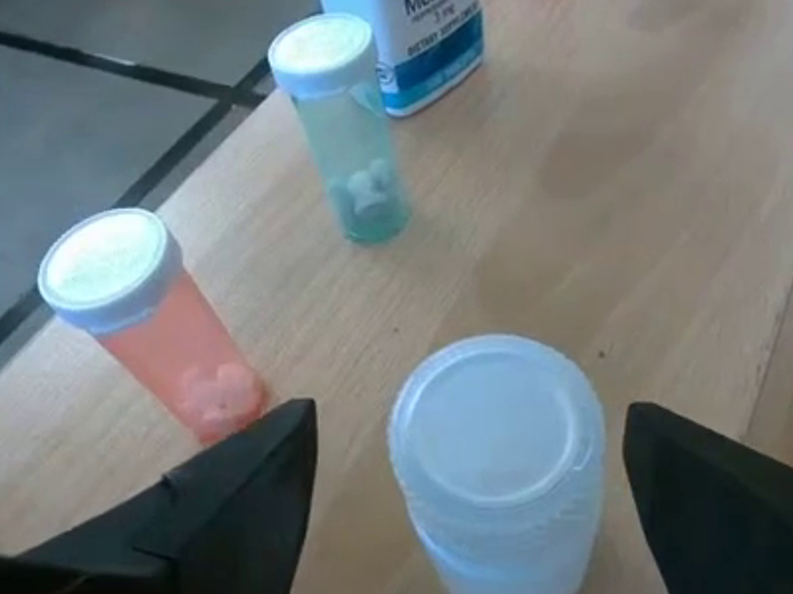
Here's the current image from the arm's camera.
Input: Based on the photo, which is farther from the gripper's fingertips: the white cap located at (495,475) or the large white bottle located at (410,30)?
Output: large white bottle
Input: Going by the photo, to move the orange-red bottle located at (154,328) to where the large white bottle located at (410,30) is, would you go right or left?
Output: right
Input: i need to know: does the orange-red bottle located at (154,328) go farther from the camera or closer to the camera when it's moved to the white cap located at (495,475)?
Output: closer
